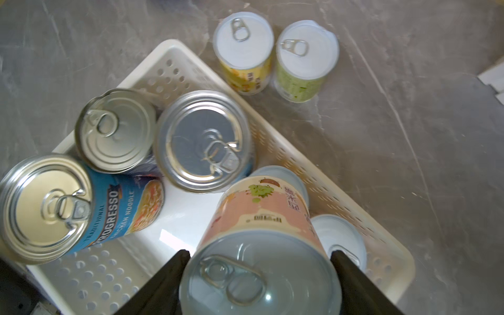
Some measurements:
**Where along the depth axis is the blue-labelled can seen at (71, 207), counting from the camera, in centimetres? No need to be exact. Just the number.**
15

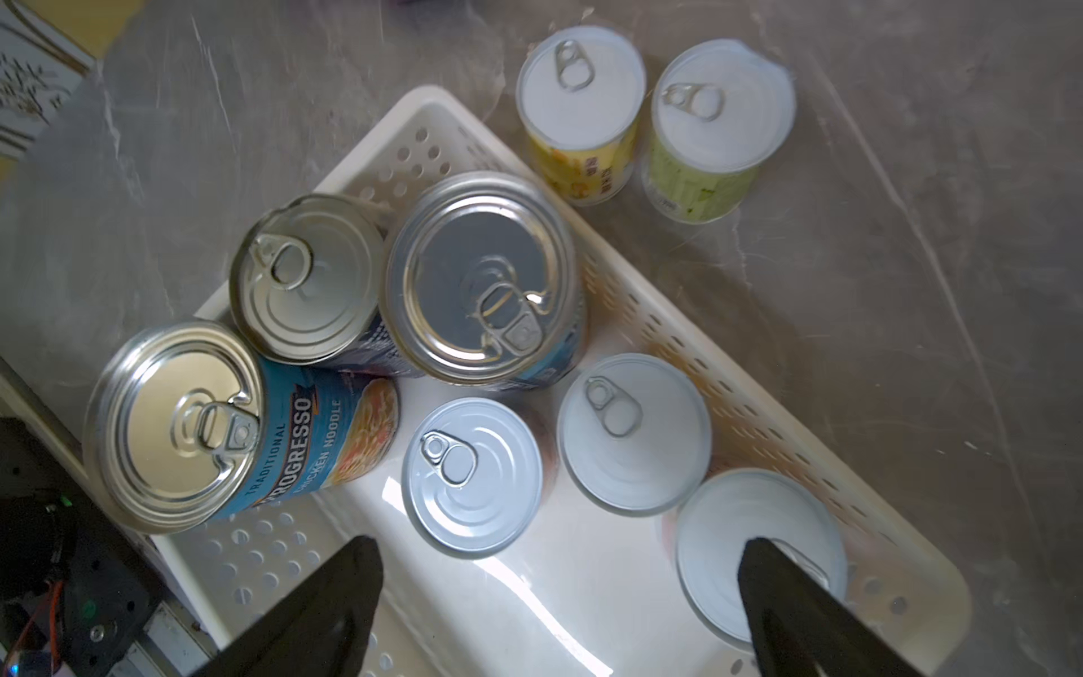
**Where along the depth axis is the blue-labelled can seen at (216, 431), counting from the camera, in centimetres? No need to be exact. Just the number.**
16

